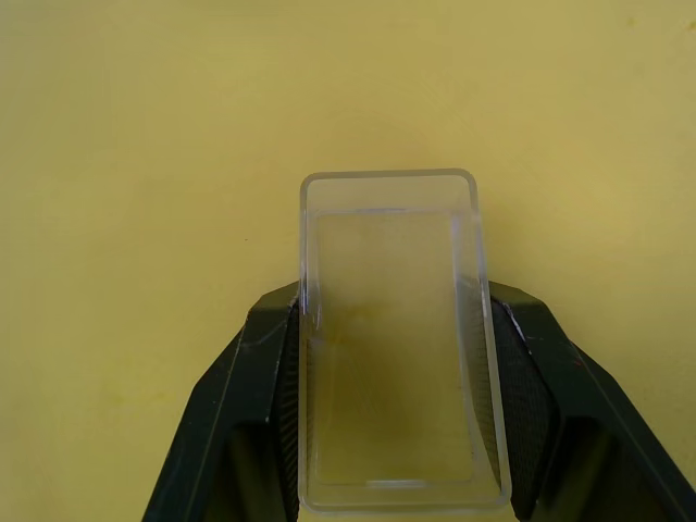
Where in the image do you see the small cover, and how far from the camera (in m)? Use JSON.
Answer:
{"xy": [394, 337], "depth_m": 0.093}

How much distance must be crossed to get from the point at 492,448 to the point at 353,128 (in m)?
0.087

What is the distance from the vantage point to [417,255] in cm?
9.8

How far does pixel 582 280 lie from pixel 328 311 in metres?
0.064

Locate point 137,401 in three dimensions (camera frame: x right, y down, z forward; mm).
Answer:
(-50, 34, 100)

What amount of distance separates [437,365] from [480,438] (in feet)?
0.054

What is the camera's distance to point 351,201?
0.323 ft

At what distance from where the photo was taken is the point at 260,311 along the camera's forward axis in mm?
83

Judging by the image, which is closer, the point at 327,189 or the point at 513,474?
the point at 513,474

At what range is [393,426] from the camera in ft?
0.289

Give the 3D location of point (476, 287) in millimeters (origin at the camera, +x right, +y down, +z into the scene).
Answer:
(28, 7, 92)

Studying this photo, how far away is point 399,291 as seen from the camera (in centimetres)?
9.6

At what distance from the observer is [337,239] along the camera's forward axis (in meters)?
0.097

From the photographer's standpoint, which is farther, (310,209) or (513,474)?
(310,209)

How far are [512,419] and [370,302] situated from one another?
3.6 centimetres

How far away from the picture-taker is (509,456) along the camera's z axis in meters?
0.075

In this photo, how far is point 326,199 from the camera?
3.85 inches
